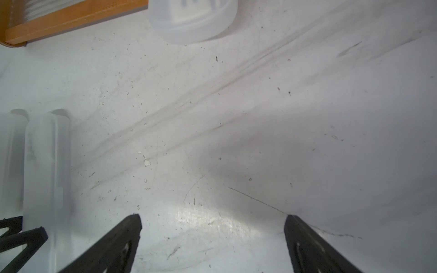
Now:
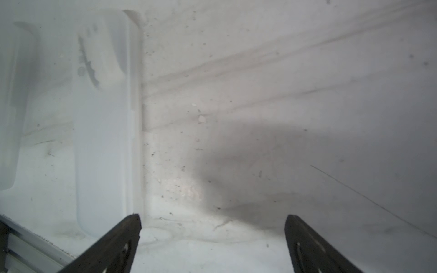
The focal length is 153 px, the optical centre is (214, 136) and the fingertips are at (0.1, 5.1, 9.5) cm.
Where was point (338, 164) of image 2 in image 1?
[247, 183]
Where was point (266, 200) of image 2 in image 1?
[202, 224]
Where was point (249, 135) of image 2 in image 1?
[181, 170]
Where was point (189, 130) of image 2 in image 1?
[138, 173]
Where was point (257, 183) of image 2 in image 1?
[193, 210]
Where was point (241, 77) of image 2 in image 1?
[169, 125]
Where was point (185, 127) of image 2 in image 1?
[136, 171]
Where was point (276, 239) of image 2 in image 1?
[216, 259]
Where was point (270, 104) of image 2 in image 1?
[192, 142]
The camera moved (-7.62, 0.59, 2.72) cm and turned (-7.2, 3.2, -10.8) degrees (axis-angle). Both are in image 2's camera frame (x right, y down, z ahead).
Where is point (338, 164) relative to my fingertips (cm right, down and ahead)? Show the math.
Same point in image 1: (247, 183)
Lens distortion: small
With the camera's turn undone = (247, 183) rotated by (7.2, -3.2, 10.8) degrees = (230, 167)
Disparity in x = 230 - 338 = -108 px
Pixels from centre = 230 - 214 = 16 px
Depth = (focal length * move right - pixels from centre * move ahead) / disparity = (153 * (-7.62) - 16 * 2.72) / (-108) = (-1165.86 - 43.52) / (-108) = -1209.38 / (-108) = 11.2 cm
Right of the camera ~ 9.1 cm
Down from the camera ~ 1.9 cm
Offset = (right, down, depth) - fingertips = (9.1, 1.9, 11.2) - (0.1, 5.1, 9.5) = (9.0, -3.2, 1.7) cm
Would closing now pinch that exact spot? no
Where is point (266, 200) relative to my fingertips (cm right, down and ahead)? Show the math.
Same point in image 1: (202, 224)
Lens distortion: small
With the camera's turn undone = (202, 224) rotated by (7.2, -3.2, 10.8) degrees = (181, 196)
Disparity in x = 181 - 266 = -85 px
Pixels from centre = 181 - 214 = -33 px
Depth = (focal length * move right - pixels from centre * move ahead) / disparity = (153 * (-7.62) - (-33) * 2.72) / (-85) = (-1165.86 - (-89.76)) / (-85) = -1076.1 / (-85) = 12.7 cm
Right of the camera ~ 4.3 cm
Down from the camera ~ 4.9 cm
Offset = (right, down, depth) - fingertips = (4.3, 4.9, 12.7) - (0.1, 5.1, 9.5) = (4.2, -0.2, 3.2) cm
Would closing now pinch that exact spot? no
